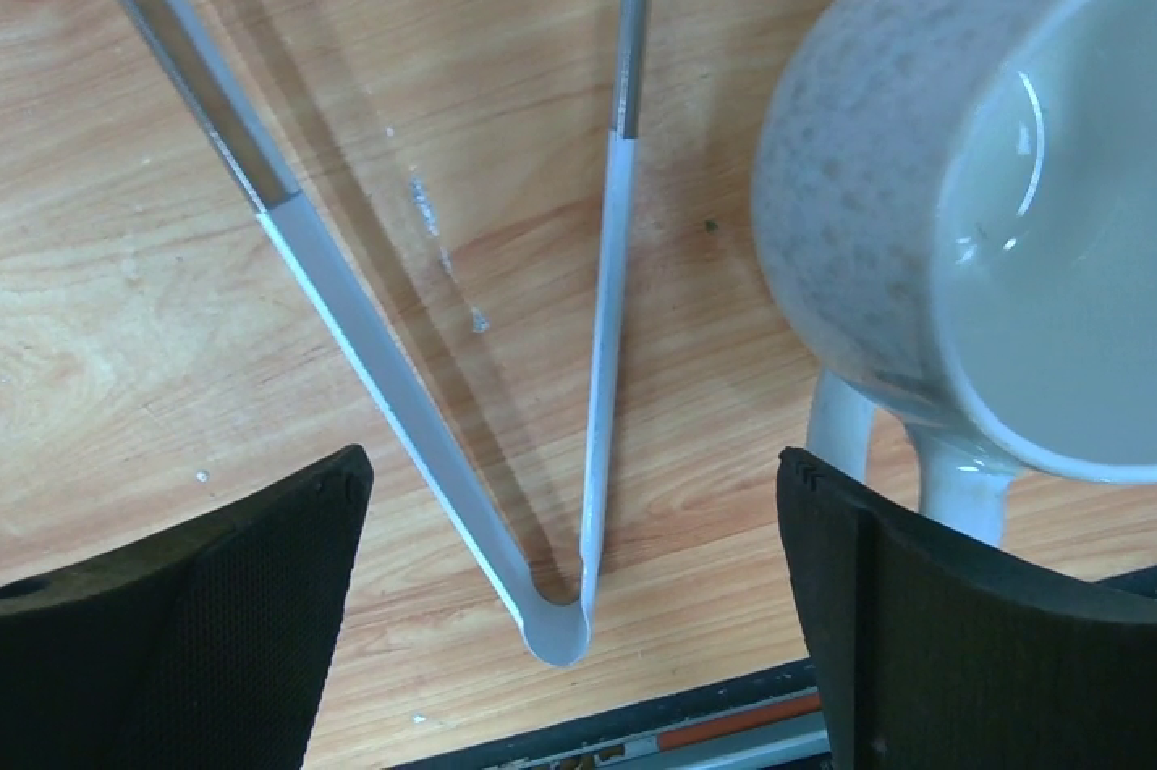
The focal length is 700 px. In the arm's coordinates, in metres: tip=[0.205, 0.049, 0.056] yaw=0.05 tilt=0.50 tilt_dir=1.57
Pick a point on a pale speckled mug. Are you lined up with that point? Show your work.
Pale speckled mug: at (1025, 178)
Where the gripper would land: (576, 387)
Error right in the picture ≈ 0.110 m
Error up in the picture ≈ 0.057 m
Picture right, in the arm's axes = (cos(yaw), sin(yaw)) = (cos(0.05), sin(0.05)) = (0.999, 0.050)
Picture up, in the arm's axes = (-sin(yaw), cos(yaw)) = (-0.050, 0.999)
Move = error right · picture right + error up · picture up = 0.110 · (0.999, 0.050) + 0.057 · (-0.050, 0.999) = (0.107, 0.062) m
New position = tip + move = (0.205, 0.049) + (0.107, 0.062) = (0.312, 0.111) m
Length of the move = √(0.107² + 0.062²) = 0.124 m
Lined up (within 0.02 m)? 0.124 ≥ 0.02, so no
